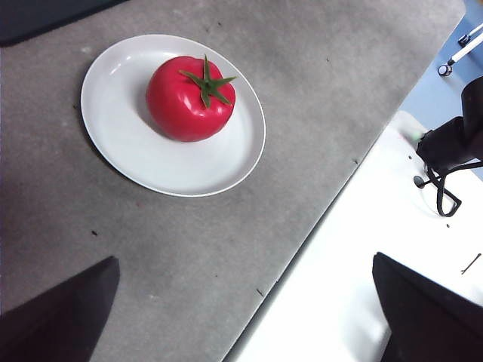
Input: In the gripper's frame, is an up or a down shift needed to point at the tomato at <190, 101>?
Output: up
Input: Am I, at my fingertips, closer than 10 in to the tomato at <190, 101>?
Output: yes
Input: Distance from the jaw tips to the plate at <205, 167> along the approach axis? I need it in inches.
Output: 9.1 in
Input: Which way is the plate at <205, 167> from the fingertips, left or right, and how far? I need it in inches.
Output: left: 1.7 in
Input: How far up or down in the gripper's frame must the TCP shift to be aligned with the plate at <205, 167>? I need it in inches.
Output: down: 1.6 in
